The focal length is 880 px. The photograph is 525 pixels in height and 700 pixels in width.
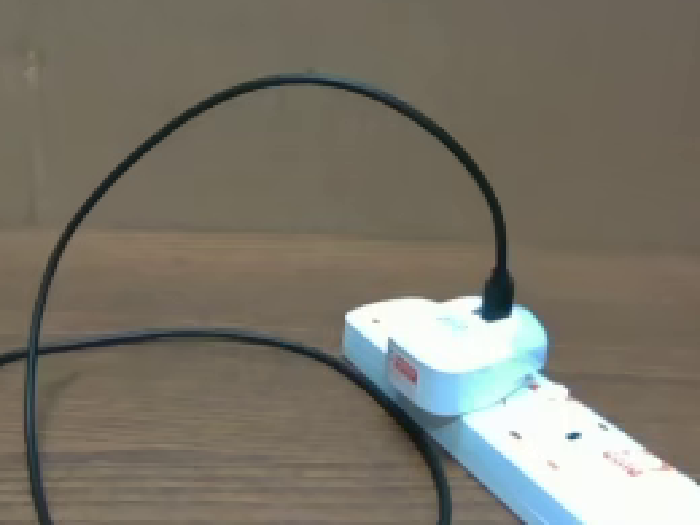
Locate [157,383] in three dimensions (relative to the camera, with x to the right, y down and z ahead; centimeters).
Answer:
(-10.1, 6.3, 44.4)

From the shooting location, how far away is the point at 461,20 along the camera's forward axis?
0.575 meters

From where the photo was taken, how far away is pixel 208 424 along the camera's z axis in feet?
1.368

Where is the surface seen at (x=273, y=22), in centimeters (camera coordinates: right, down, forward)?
(-5.1, -15.5, 56.6)

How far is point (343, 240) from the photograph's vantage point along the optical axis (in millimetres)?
621

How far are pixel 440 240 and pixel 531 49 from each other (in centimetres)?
13.9

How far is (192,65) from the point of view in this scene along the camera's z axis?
0.574 meters

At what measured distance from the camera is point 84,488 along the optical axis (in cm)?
36.5

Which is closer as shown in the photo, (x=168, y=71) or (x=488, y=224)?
(x=168, y=71)

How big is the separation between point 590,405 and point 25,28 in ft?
1.354

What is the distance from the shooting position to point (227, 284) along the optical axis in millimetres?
548

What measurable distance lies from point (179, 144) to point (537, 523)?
1.148 ft

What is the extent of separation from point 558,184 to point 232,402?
30.0cm

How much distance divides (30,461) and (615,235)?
435 mm

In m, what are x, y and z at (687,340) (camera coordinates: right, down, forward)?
(0.185, 0.044, 0.532)

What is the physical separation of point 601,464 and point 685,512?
0.112 feet

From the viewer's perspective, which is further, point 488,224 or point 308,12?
point 488,224

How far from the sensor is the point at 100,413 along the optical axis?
415mm

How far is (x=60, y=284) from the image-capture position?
1.743 ft

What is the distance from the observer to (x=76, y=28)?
55.7 cm
